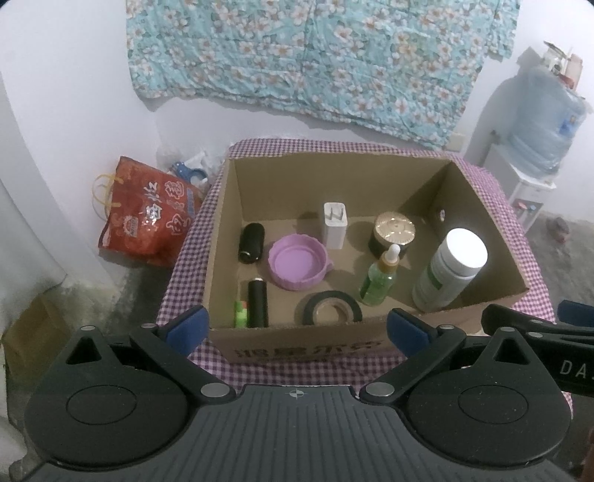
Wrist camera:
Q: how far away is the spot at (431, 116) from the camera in this shot
Tell me briefly.
A: Somewhere near 853 mm.
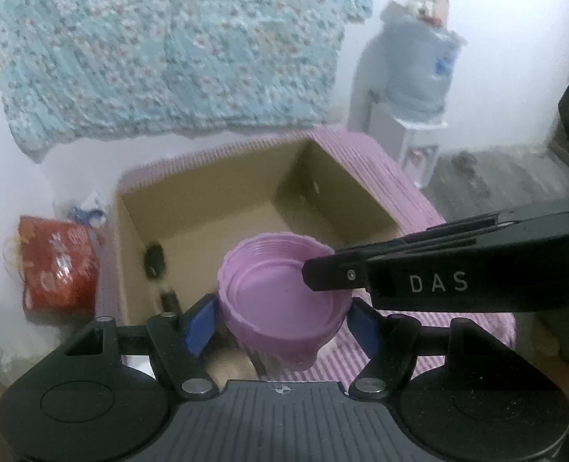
Q: how far away is the spot at (74, 260) from the camera in this shot
Tell me briefly.
A: Somewhere near 657 mm.
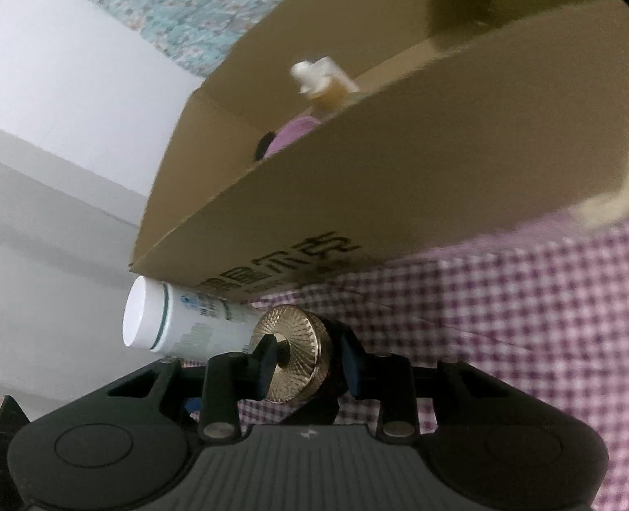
Q: how far away is the spot at (311, 148) from the camera in this shot
Tell me briefly.
A: Somewhere near 97 mm.
